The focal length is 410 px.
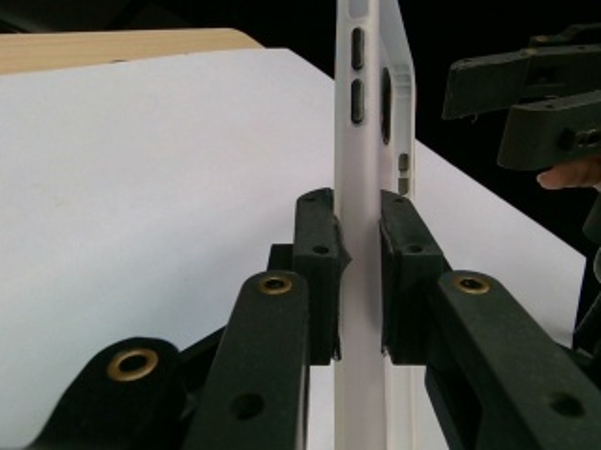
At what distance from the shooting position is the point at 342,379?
9.2 cm

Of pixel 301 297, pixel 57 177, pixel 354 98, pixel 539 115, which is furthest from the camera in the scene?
pixel 57 177

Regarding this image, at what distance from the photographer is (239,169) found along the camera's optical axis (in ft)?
1.187

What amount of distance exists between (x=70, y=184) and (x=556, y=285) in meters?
0.463

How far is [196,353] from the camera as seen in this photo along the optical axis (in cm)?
7.1

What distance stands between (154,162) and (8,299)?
14.7 cm

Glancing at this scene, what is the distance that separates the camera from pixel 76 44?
0.441m

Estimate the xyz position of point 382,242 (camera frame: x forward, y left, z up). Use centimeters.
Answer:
(9.3, -1.9, -0.4)

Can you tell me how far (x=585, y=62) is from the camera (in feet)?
0.578

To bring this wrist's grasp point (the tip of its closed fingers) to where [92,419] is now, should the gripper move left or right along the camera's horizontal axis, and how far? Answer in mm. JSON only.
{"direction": "left", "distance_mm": 42}

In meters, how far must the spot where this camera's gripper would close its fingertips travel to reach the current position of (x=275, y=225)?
0.221

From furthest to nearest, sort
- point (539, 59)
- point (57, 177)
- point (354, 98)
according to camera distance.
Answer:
point (57, 177) → point (539, 59) → point (354, 98)

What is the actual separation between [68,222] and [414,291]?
24.9cm

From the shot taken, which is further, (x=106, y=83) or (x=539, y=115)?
(x=106, y=83)

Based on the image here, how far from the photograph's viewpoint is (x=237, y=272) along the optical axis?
0.930 feet

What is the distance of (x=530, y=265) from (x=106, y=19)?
929mm

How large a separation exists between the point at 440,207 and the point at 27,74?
1.338ft

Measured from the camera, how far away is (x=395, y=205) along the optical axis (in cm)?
10.3

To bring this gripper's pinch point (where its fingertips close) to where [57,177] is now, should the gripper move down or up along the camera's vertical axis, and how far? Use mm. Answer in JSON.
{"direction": "up", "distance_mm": 34}

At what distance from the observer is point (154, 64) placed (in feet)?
1.415

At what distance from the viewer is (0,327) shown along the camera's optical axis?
20.8cm

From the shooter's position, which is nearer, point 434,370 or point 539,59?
point 434,370

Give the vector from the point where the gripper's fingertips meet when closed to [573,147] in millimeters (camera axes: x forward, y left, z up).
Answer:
(28, -81, 30)

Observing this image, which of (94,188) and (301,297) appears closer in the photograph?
(301,297)

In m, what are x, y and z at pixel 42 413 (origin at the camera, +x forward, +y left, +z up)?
(0.189, 0.116, -0.085)

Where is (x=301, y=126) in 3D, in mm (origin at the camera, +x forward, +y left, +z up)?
(456, -2, 110)

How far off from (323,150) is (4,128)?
27.3cm
